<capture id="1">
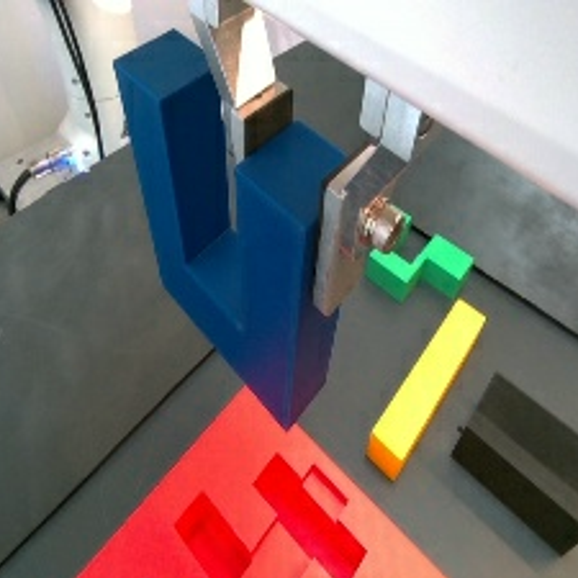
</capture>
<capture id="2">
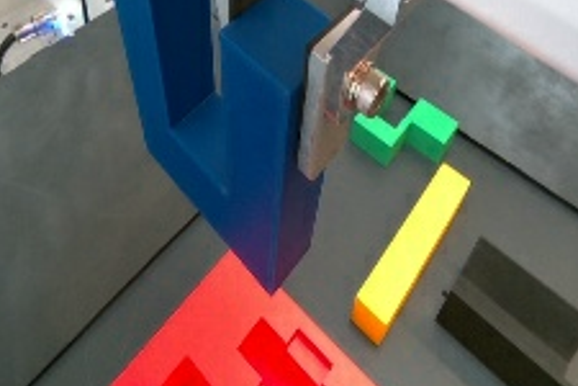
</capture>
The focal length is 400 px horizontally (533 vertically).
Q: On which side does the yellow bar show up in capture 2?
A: right
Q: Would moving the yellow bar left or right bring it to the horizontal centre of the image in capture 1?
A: left
